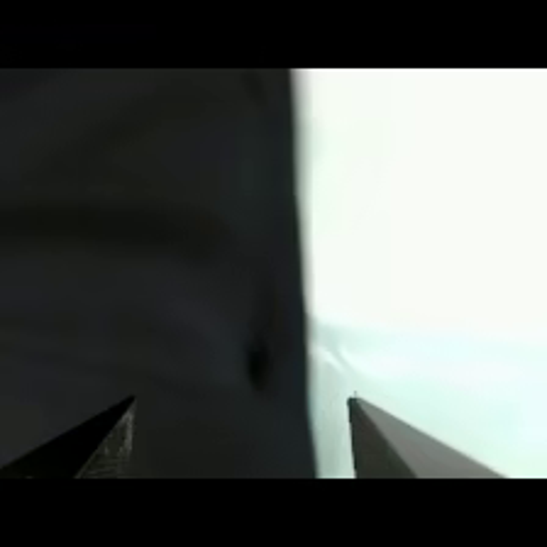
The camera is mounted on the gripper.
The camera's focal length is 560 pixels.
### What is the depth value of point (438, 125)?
It's about 18.2 centimeters away.

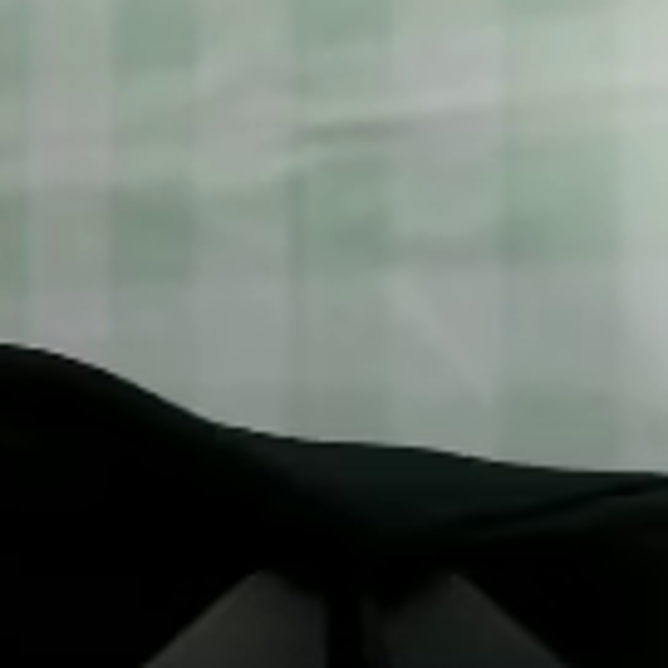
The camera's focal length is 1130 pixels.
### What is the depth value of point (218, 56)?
It's about 42.5 centimeters away.

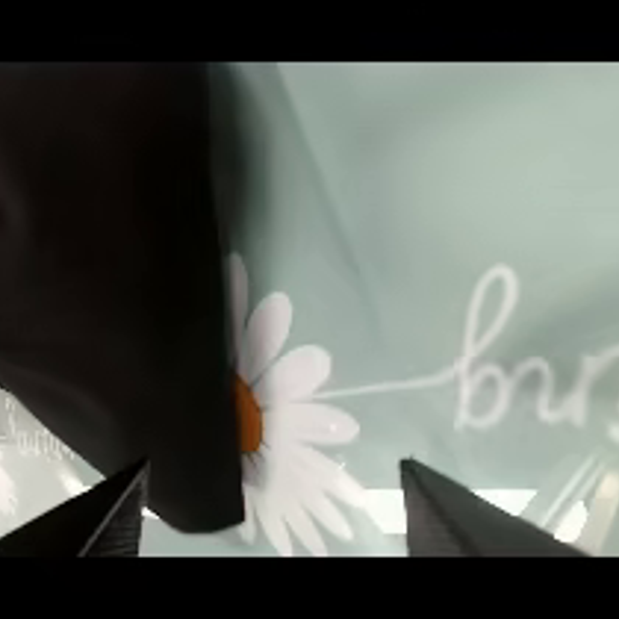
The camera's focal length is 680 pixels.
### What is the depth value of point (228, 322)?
It's about 22.9 centimeters away.

